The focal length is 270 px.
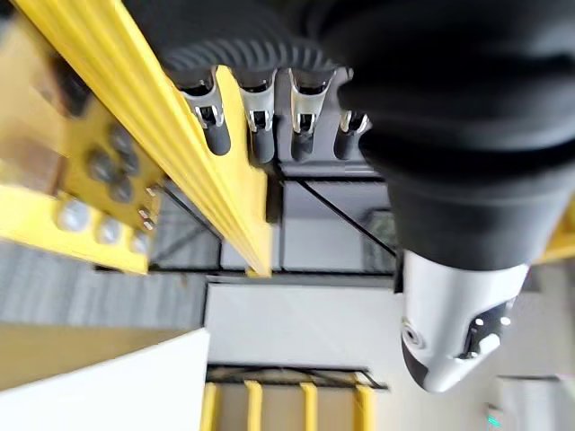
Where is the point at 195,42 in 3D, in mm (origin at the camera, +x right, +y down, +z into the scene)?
(-26, -46, 69)

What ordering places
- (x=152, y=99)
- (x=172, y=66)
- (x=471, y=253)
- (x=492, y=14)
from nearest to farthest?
(x=492, y=14)
(x=471, y=253)
(x=172, y=66)
(x=152, y=99)

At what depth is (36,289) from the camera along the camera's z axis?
0.855 meters

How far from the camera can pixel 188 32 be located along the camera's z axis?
0.065m

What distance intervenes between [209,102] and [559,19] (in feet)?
0.401

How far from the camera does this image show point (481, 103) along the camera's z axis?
42mm

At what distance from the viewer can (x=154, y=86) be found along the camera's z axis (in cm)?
16.5

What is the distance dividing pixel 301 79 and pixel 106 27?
10.4 cm

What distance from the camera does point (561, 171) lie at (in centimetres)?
5.0

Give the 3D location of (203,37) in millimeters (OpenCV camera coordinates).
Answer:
(-23, -45, 66)

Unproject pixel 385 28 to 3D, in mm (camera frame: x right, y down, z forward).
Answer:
(15, -32, 44)

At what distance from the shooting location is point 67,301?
969 millimetres

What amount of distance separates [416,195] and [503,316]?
0.098 metres

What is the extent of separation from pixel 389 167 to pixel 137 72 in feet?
0.536

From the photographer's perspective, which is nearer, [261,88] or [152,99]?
[261,88]

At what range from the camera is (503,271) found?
62 mm

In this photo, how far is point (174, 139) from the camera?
211mm

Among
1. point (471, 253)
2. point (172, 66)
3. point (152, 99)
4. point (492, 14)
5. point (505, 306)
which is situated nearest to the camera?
point (492, 14)

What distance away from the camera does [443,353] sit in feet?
0.492

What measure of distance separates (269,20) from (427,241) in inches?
2.46

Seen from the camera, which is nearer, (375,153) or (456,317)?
(375,153)

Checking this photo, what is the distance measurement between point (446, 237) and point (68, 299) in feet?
4.208

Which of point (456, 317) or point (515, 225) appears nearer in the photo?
point (515, 225)
